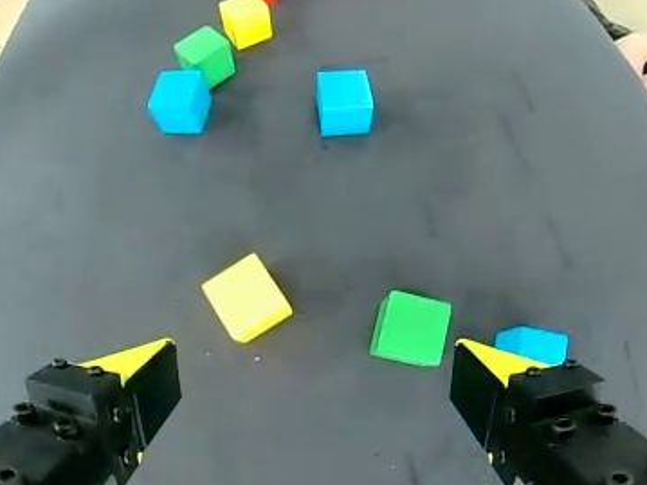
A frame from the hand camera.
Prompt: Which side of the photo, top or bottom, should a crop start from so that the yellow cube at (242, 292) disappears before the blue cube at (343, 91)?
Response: Bottom

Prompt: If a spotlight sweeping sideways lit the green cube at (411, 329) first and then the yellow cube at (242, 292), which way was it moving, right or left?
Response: Left

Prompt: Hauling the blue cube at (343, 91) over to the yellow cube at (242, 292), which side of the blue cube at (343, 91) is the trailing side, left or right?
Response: Right

